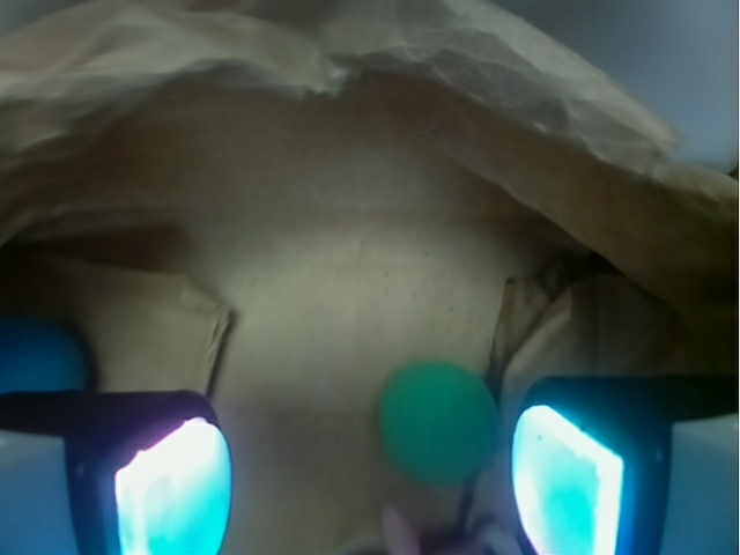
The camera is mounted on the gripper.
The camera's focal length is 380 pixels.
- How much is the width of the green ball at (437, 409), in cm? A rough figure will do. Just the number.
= 4
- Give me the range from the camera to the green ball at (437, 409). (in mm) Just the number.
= 124
